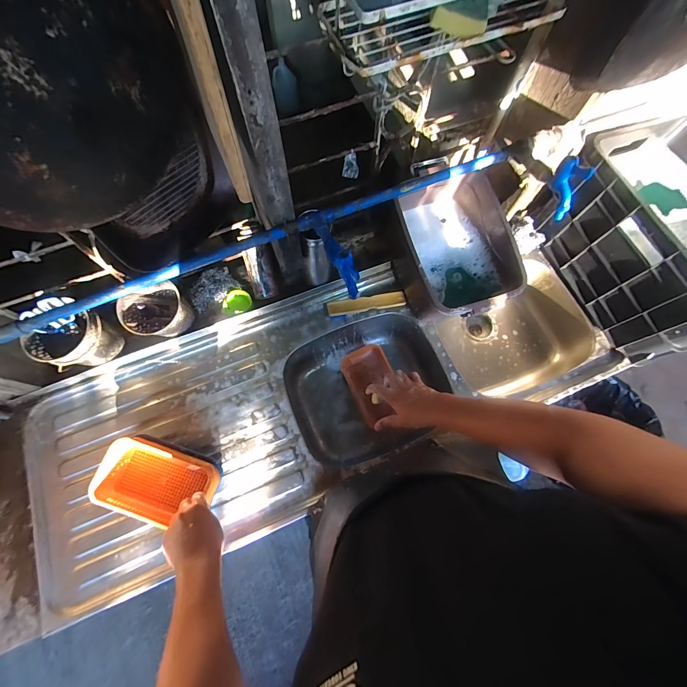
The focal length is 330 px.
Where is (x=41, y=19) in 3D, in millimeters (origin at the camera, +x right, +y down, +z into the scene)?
(-213, -228, 229)

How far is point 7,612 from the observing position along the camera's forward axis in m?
0.657

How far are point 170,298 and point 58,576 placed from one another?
2.079 ft

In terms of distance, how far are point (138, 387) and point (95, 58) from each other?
0.710 meters

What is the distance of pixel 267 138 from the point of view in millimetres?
447

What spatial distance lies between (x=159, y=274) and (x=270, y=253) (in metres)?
0.310

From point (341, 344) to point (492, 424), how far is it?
0.530 m

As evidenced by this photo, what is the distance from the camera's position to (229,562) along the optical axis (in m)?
1.279

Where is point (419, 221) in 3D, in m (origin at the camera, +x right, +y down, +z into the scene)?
(0.191, -0.309, 0.822)

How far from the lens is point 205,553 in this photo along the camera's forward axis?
51.7cm

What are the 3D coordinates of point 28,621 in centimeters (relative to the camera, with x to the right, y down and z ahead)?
(-63.3, 55.9, 65.4)

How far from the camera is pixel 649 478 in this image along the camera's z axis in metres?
0.304

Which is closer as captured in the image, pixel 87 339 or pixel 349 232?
pixel 87 339

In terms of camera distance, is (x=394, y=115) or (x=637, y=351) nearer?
(x=637, y=351)

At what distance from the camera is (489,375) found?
37.88 inches

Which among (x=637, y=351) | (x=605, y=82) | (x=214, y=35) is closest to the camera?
(x=214, y=35)

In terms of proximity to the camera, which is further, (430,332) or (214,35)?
(430,332)

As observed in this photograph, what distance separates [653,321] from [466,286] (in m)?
0.408

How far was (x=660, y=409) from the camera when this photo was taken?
4.851 ft

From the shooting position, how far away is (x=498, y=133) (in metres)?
0.835

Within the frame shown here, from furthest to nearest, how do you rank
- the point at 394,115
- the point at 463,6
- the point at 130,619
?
the point at 130,619, the point at 394,115, the point at 463,6

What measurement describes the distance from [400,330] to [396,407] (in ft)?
1.065

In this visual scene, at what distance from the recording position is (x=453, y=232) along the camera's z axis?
837 millimetres
